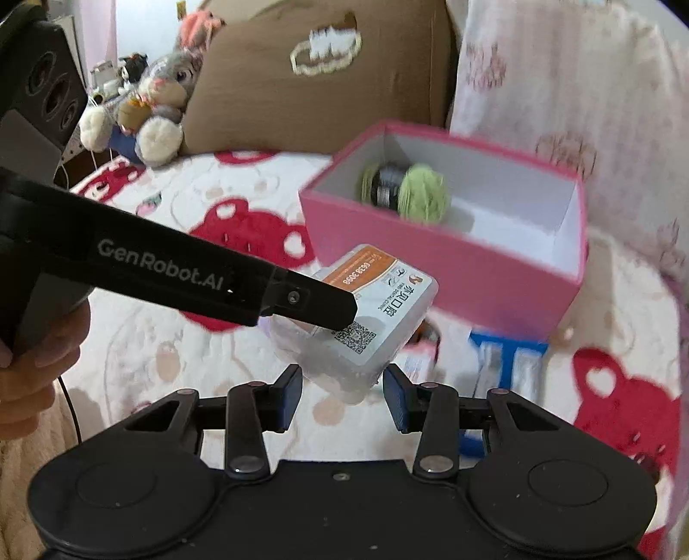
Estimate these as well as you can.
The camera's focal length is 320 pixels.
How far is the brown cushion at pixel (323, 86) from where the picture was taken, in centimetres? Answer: Approximately 46.0 centimetres.
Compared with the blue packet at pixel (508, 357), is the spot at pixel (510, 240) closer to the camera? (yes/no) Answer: no
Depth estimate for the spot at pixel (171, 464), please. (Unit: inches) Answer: Maybe 2.0 inches.
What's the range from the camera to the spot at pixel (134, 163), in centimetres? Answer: The spot at pixel (134, 163) sits about 70.9 centimetres away.
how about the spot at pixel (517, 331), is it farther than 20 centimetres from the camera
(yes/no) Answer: yes
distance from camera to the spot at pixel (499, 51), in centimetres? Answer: I'd say 29.9 centimetres.
